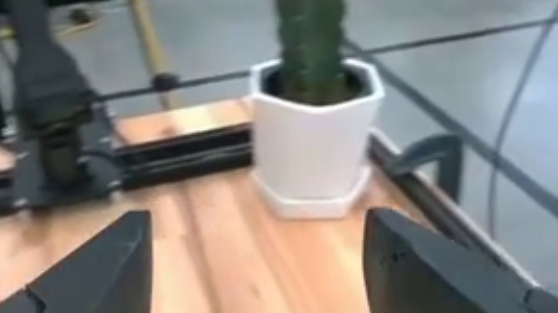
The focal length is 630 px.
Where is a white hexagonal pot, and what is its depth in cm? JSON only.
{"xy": [316, 139], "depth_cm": 61.3}
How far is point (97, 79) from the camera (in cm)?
326.2
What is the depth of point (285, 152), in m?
0.635
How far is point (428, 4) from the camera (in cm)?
378.7
